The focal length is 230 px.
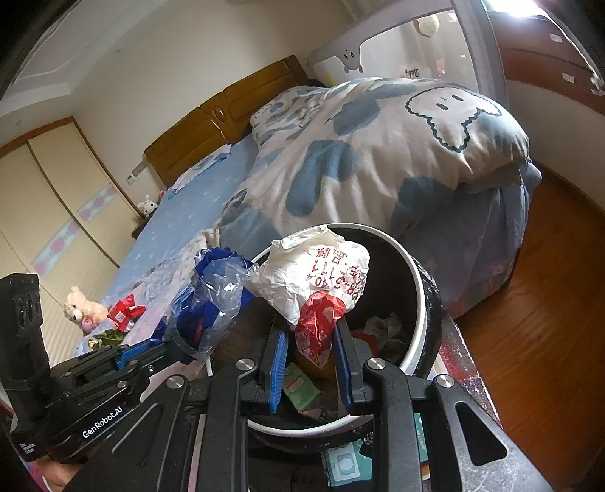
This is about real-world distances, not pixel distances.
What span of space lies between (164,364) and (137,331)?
305 millimetres

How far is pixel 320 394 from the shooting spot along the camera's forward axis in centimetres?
21.0

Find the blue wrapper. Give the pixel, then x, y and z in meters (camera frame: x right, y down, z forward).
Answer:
(216, 299), at (-0.064, 0.028, 0.152)

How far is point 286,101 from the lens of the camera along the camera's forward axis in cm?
155.7

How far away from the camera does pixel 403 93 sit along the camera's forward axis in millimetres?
326

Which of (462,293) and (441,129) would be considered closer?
(441,129)

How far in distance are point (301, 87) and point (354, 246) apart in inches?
83.40

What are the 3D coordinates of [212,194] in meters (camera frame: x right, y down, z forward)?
(-0.455, -0.311, 1.018)

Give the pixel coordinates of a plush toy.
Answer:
(81,309)

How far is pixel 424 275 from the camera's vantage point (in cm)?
16.6

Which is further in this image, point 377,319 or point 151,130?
point 151,130

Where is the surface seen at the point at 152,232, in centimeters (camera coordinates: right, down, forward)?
(-95.8, -16.9, 120.4)

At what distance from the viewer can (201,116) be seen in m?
1.76

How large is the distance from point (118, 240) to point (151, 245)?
137.7 centimetres

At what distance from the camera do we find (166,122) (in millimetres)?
1734

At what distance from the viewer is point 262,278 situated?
11.5 centimetres

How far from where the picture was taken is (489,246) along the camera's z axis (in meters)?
0.39

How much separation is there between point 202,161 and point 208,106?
0.57 meters

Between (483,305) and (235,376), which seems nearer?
(235,376)
